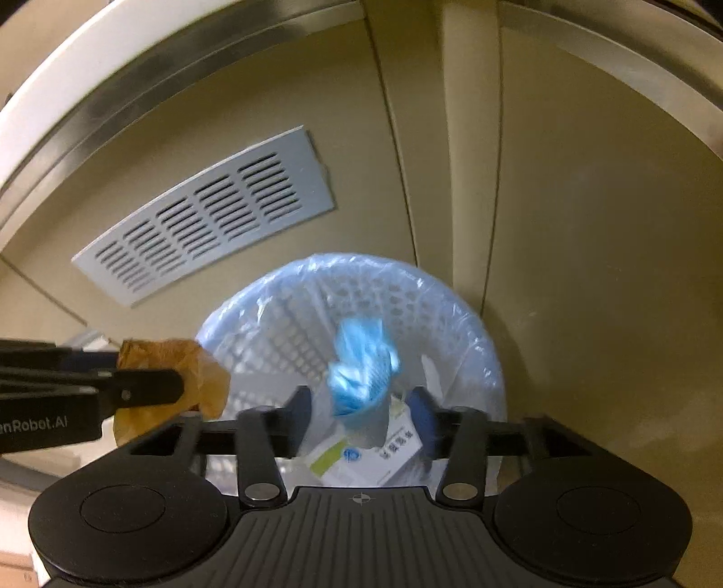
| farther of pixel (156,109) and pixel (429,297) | pixel (429,297) |
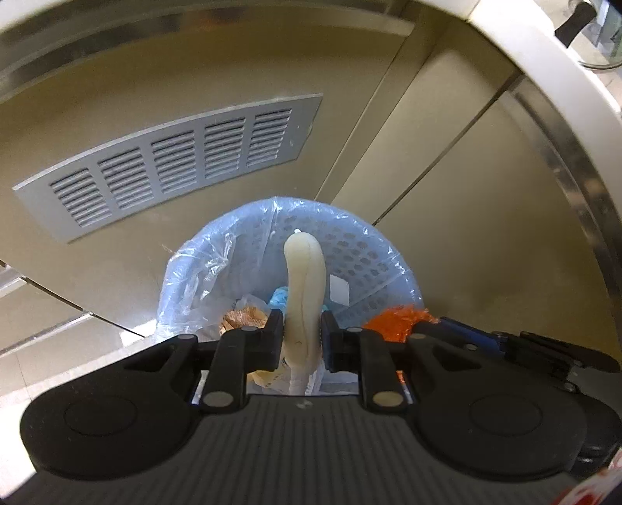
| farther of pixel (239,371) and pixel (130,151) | pixel (130,151) |
